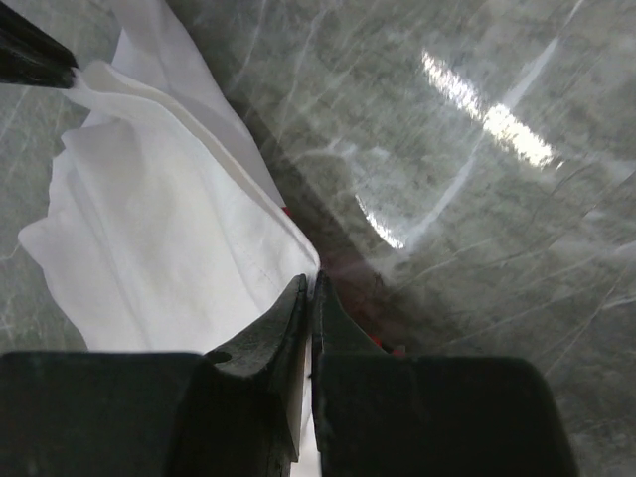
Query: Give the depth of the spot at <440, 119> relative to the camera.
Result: 0.15 meters
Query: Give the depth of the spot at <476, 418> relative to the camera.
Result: 0.03 meters
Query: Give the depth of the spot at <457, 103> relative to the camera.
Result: 0.14 meters
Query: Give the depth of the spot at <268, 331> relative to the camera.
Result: 0.09 meters
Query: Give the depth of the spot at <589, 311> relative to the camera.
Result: 0.12 meters
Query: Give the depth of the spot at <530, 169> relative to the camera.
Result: 0.13 meters
